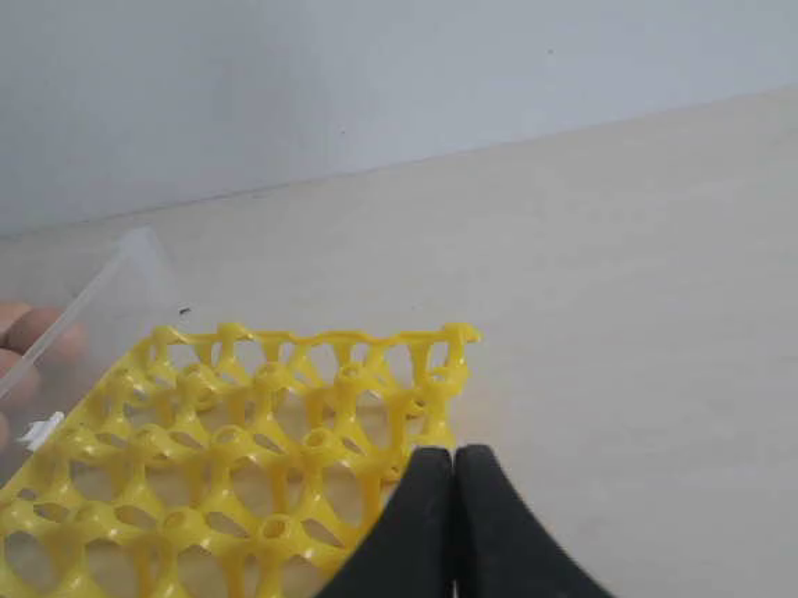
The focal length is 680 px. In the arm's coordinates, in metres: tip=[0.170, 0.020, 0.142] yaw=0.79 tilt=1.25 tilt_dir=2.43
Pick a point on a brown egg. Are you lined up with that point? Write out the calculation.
Brown egg: at (70, 344)
Where the gripper would land if lowered straight down: below the image
Offset right in the image ~ -0.241 m
Offset up in the image ~ 0.225 m
Image right, in the arm's axes = (cos(yaw), sin(yaw)) = (cos(0.79), sin(0.79)) = (0.704, 0.710)
Image up, in the arm's axes = (-sin(yaw), cos(yaw)) = (-0.710, 0.704)
Move = offset right * image right + offset up * image up = -0.241 * (0.704, 0.710) + 0.225 * (-0.710, 0.704) = (-0.329, -0.013) m
Goal = tip + move = (0.170, 0.020) + (-0.329, -0.013) = (-0.159, 0.007) m
Distance to move = sqrt((-0.329)**2 + (-0.013)**2) = 0.329 m
Lined up (within 0.02 m)? 0.329 >= 0.02, so no
